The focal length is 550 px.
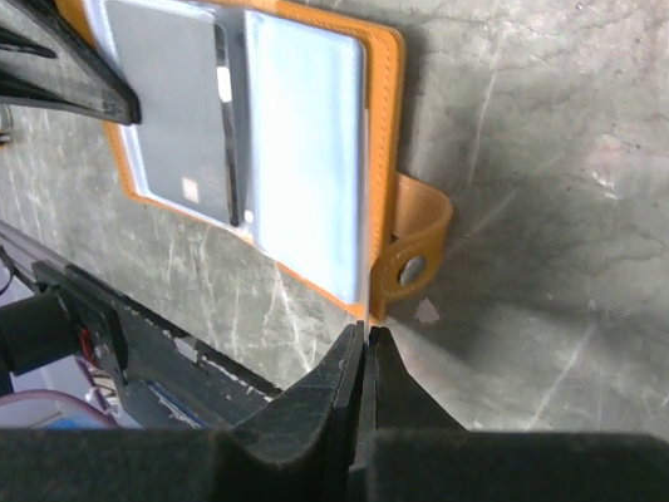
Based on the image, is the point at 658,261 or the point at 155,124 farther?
the point at 155,124

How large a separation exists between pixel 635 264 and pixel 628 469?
0.356 feet

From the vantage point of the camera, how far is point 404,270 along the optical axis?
0.16 metres

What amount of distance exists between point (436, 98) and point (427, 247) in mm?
43

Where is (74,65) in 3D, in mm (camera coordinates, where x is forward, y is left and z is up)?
(228, 102, 73)

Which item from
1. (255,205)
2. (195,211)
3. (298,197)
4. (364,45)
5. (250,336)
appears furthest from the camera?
(250,336)

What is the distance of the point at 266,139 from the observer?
0.660 feet

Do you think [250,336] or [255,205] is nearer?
[255,205]

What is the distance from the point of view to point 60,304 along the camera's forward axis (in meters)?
0.50

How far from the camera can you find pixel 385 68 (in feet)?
0.51

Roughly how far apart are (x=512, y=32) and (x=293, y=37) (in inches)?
2.86

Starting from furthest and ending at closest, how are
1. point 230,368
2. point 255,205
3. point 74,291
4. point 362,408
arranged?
point 74,291 → point 230,368 → point 255,205 → point 362,408

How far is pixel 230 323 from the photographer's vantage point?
302 millimetres

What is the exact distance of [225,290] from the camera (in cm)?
29.3

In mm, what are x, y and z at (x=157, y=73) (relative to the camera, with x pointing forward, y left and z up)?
(222, 68, 69)

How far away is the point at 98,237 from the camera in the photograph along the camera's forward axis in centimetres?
43.0

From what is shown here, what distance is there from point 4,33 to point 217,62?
0.312 ft

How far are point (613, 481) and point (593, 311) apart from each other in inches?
4.62

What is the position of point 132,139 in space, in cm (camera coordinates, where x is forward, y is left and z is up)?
(25.3, 8.9, 4.9)

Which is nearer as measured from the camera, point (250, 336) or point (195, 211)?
point (195, 211)

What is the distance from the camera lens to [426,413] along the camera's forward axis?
0.08m

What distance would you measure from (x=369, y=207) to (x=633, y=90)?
0.279ft

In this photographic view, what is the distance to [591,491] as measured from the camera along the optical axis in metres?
0.03
